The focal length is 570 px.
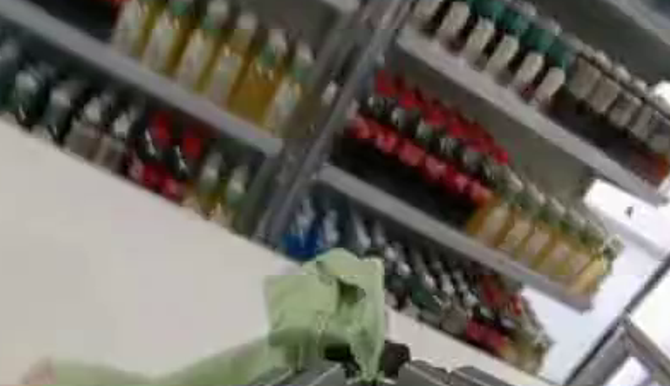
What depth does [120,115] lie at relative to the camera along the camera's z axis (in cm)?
133.7

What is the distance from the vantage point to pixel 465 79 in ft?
4.387

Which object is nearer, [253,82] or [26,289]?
[26,289]

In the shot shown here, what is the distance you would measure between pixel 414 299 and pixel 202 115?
2.396 ft

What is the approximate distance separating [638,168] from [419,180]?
626 millimetres

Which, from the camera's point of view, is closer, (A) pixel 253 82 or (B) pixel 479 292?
(A) pixel 253 82

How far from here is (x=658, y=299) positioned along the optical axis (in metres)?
2.388

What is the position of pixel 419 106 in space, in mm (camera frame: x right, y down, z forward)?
(204, -208, 1380)

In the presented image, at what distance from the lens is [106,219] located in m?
0.509

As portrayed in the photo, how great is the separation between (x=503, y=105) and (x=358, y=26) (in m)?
0.416

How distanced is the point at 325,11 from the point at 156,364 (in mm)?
1275

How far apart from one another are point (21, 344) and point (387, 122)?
43.40 inches

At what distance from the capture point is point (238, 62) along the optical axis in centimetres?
125.8

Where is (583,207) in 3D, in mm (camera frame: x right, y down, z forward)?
(757, 45, 1719)

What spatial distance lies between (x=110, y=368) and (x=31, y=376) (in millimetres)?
48

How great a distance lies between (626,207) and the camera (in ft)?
6.789

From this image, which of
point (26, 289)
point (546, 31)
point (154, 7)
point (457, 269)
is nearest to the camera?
point (26, 289)

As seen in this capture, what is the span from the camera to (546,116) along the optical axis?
4.529 ft

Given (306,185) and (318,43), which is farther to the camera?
(318,43)

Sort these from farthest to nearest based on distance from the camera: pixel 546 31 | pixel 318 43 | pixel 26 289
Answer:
pixel 318 43, pixel 546 31, pixel 26 289

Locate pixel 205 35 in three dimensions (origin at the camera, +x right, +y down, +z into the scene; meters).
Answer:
(-0.281, -0.342, 1.234)

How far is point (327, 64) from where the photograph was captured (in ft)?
4.187

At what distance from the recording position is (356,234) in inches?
57.16
